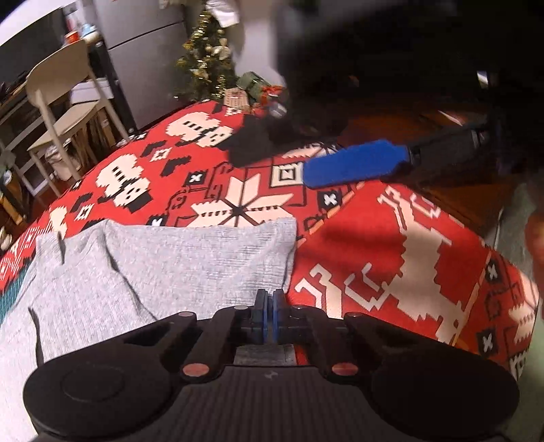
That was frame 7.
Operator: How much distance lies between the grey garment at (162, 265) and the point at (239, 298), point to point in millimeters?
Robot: 74
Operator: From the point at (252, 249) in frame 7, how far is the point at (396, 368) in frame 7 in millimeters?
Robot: 149
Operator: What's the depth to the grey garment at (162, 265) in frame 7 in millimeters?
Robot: 193
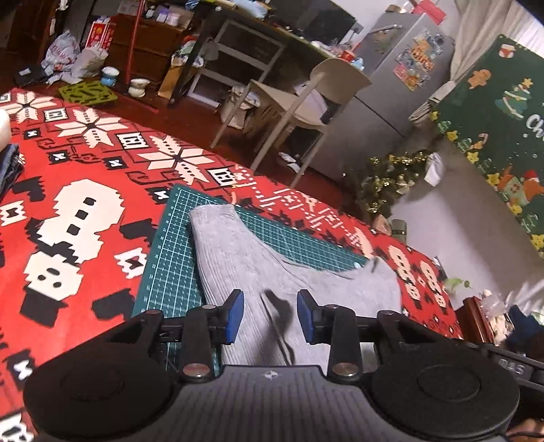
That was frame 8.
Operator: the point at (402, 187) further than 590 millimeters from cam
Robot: Yes
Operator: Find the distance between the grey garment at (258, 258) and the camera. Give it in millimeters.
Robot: 215
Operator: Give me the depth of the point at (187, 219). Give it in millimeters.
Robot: 236
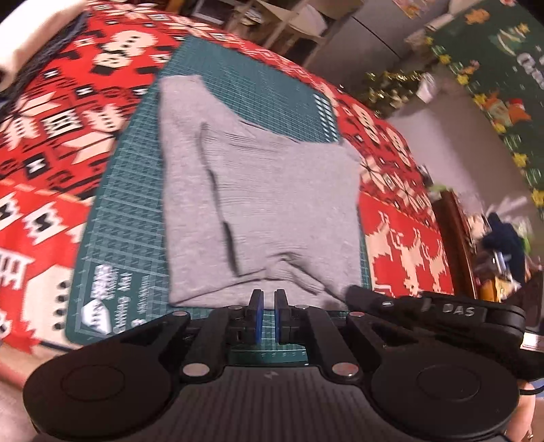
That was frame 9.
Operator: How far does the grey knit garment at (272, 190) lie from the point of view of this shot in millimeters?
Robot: 232
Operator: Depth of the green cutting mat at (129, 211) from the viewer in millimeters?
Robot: 172
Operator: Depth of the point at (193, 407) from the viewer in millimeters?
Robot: 45
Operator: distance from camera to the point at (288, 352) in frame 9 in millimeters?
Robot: 196
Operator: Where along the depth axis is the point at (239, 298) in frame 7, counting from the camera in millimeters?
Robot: 169
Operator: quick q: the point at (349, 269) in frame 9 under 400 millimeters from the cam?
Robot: Yes
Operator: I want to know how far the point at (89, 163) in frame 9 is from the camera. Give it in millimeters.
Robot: 163
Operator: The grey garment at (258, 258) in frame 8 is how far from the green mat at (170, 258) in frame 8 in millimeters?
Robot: 75
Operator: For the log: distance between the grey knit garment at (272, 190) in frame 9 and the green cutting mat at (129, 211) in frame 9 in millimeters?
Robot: 127
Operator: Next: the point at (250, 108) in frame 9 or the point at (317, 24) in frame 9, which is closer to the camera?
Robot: point at (250, 108) in frame 9
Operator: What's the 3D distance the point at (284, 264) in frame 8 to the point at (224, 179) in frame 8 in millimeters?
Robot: 140
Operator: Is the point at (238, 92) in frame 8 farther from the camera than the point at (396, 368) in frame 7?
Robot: Yes
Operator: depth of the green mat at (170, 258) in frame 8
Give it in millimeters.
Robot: 200
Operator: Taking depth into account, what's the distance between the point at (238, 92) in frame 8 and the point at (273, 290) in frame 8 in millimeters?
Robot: 1609
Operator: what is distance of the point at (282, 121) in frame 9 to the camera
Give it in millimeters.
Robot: 321
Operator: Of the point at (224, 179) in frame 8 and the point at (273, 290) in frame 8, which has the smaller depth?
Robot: point at (273, 290) in frame 8
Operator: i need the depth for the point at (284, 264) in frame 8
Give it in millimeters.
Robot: 247
